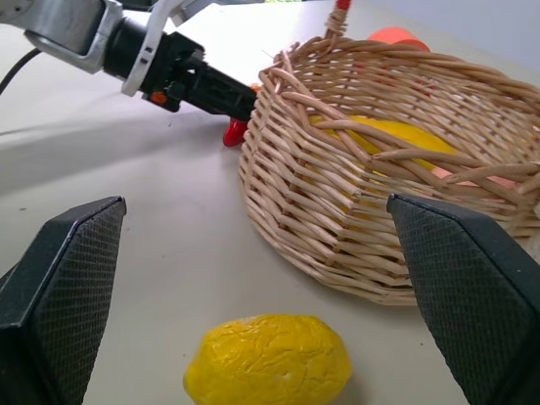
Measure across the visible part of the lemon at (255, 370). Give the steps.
Real size ≈ 7.5 cm
Endpoints: (183, 382), (349, 355)
Size in the image = √((349 − 183)² + (382 − 355)²) = 168 px
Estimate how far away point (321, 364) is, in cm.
16.5
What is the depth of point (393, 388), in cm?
18.7
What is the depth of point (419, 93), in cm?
32.2
